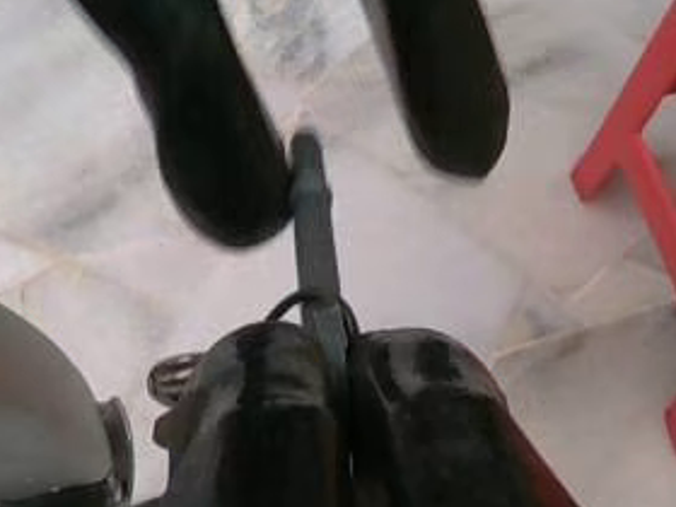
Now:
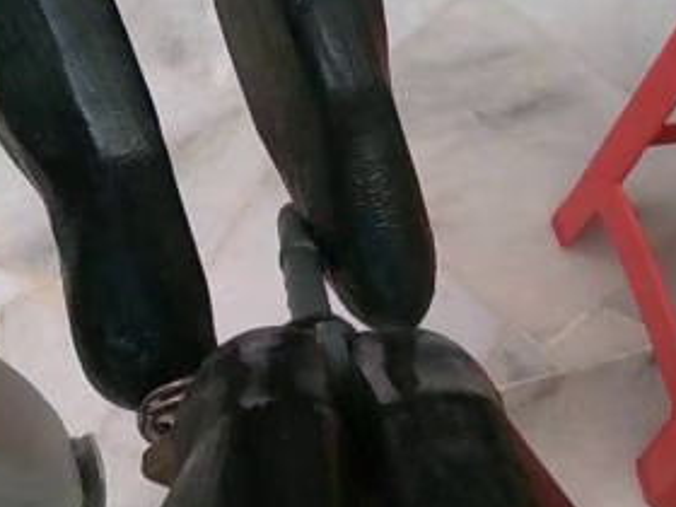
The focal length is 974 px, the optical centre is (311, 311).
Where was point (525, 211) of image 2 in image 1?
[543, 167]
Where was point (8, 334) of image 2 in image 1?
[30, 308]
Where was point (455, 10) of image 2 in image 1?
out of view
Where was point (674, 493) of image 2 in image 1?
out of view
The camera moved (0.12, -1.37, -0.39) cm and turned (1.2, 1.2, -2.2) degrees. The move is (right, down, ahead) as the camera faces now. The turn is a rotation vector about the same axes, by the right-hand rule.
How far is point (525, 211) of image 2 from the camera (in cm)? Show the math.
Same point in image 1: (543, 167)
Lens distortion: small
Corrected for the turn = (543, 167) rotated by (-1.2, -1.2, 2.2) degrees = (526, 197)
Parallax in y = 197 - 211 = -14 px
Pixels from centre = 197 - 311 = -114 px
Depth = (focal length * move down - pixels from centre * move ahead) / parallax = (974 * (-1.37) - (-114) * (-0.39)) / (-14) = (-1334.38 - 44.46) / (-14) = -1378.84 / (-14) = 98.5 cm
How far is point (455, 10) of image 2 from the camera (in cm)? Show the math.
Same point in image 1: out of view, so can't triangulate
Estimated depth ~ 112.2 cm
